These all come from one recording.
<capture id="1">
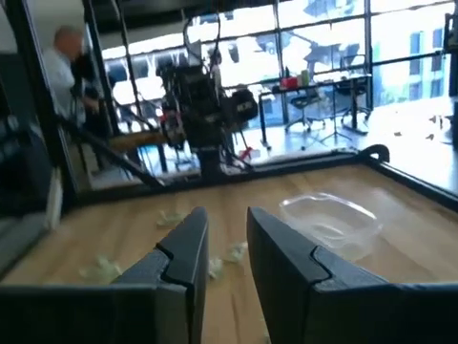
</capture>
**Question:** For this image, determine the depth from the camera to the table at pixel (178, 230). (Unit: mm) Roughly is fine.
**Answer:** 84

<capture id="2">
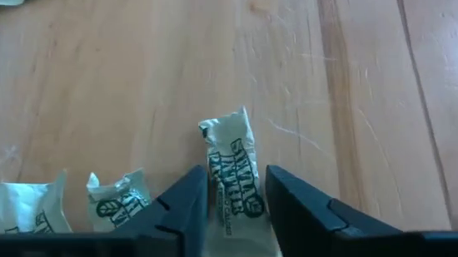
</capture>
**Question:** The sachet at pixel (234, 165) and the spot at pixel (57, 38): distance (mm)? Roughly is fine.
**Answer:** 106

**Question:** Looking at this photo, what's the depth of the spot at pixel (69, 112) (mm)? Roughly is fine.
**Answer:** 115

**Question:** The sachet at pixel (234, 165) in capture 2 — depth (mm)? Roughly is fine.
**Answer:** 102

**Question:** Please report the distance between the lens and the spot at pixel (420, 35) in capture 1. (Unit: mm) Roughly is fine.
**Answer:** 4267

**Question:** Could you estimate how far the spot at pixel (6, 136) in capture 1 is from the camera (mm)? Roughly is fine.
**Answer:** 867

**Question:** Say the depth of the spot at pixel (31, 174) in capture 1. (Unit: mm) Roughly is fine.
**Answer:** 1090

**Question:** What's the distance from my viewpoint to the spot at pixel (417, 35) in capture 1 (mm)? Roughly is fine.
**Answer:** 4287

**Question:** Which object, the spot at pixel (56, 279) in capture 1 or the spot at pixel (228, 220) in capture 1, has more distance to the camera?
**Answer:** spot at pixel (228, 220) in capture 1

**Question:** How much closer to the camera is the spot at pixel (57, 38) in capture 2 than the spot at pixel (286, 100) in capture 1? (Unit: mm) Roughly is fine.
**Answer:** 4169

